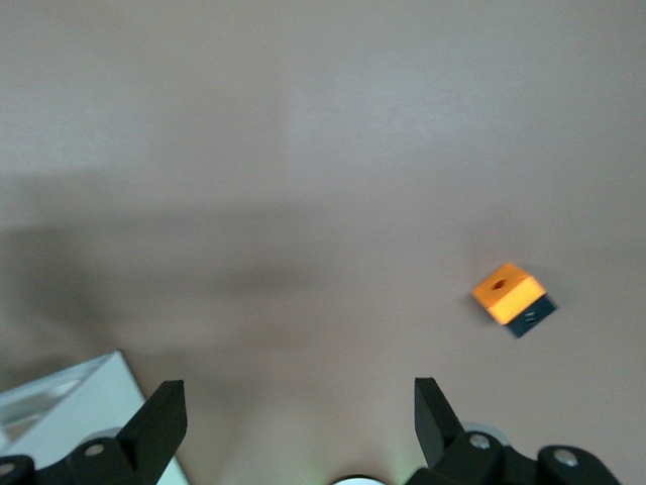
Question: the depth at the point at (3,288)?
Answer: It's roughly 62.9 cm from the lens.

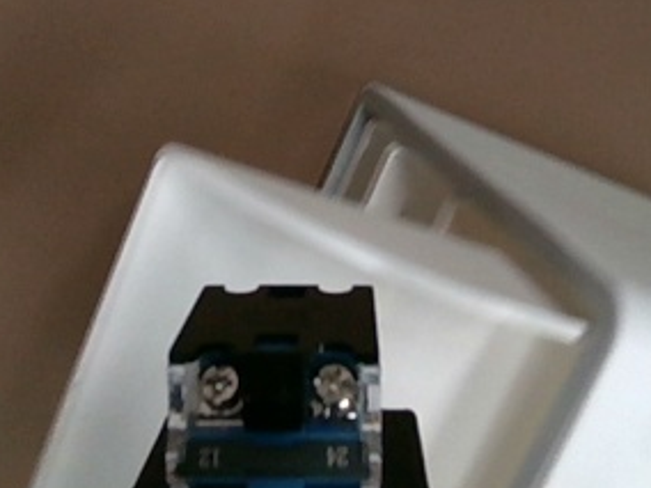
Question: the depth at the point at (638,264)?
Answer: It's roughly 28.7 cm from the lens.

